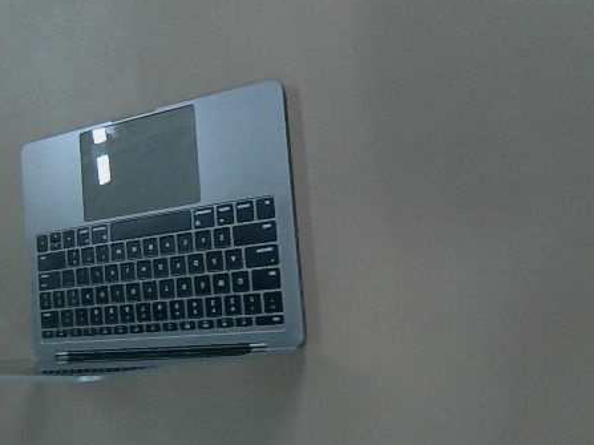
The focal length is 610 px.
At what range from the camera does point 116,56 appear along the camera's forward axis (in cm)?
58.8

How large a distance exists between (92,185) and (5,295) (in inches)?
6.69

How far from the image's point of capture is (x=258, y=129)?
495mm

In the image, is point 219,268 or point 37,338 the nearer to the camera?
point 219,268

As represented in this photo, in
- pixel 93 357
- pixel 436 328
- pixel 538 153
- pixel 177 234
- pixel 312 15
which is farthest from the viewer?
pixel 93 357

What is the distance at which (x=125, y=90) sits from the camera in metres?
0.580

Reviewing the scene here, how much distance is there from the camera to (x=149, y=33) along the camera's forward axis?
57.0 centimetres

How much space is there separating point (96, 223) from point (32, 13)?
0.241 m

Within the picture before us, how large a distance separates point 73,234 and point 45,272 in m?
0.053

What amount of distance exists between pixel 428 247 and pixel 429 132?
3.23 inches

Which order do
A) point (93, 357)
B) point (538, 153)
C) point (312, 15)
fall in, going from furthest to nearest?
1. point (93, 357)
2. point (312, 15)
3. point (538, 153)

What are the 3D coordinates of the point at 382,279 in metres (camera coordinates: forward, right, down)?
(0.445, 0.062, 0.042)

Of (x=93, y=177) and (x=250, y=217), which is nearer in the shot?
(x=250, y=217)

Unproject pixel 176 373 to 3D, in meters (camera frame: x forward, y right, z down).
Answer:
(0.534, -0.105, 0.131)

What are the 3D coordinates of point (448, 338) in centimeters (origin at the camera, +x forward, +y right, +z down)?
(41.9, 10.5, 8.0)

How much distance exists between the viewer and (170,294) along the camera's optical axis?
529mm

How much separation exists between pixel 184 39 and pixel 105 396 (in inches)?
13.06

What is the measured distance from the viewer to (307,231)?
47.8 cm

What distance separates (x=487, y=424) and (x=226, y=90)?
32.5 cm

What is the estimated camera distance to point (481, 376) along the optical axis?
0.406 meters

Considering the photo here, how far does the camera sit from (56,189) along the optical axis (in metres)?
0.606

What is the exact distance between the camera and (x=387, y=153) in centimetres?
44.9

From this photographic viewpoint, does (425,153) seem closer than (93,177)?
Yes
